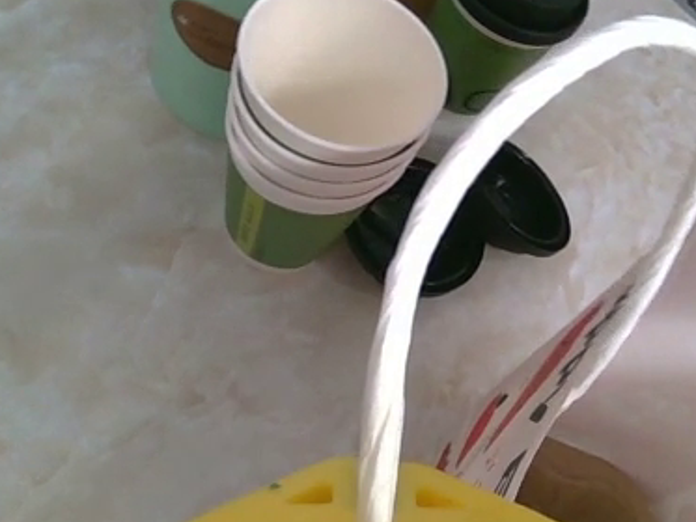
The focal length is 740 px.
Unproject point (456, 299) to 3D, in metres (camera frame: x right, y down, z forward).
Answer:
(0.066, 0.023, 0.447)

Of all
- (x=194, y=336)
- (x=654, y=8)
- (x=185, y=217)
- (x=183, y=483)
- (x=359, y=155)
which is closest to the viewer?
(x=359, y=155)

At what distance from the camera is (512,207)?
468 millimetres

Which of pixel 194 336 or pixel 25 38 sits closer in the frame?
pixel 194 336

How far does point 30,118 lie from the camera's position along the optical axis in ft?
1.38

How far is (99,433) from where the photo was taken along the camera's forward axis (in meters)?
0.36

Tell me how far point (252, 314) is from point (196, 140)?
11.5cm

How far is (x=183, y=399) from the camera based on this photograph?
0.38 meters

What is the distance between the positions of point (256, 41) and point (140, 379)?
18.2 cm

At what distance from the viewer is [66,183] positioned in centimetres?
41.2

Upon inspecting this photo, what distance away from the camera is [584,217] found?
500 mm

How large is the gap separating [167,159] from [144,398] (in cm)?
14.1

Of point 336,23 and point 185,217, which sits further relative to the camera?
point 185,217

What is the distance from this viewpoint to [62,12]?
0.46m

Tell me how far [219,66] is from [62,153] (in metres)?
0.11

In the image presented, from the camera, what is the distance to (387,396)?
2.78 inches

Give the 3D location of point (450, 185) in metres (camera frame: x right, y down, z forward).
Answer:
(0.010, -0.007, 0.070)

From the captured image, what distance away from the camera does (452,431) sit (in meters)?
0.41

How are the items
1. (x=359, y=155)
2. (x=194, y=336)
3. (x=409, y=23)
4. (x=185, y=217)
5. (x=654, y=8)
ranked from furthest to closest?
(x=654, y=8)
(x=185, y=217)
(x=194, y=336)
(x=409, y=23)
(x=359, y=155)

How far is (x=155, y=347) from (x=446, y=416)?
163 millimetres

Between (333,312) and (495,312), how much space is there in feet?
0.34

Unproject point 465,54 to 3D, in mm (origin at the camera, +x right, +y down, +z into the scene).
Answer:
(71, -124, 435)

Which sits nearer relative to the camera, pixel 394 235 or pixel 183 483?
pixel 183 483
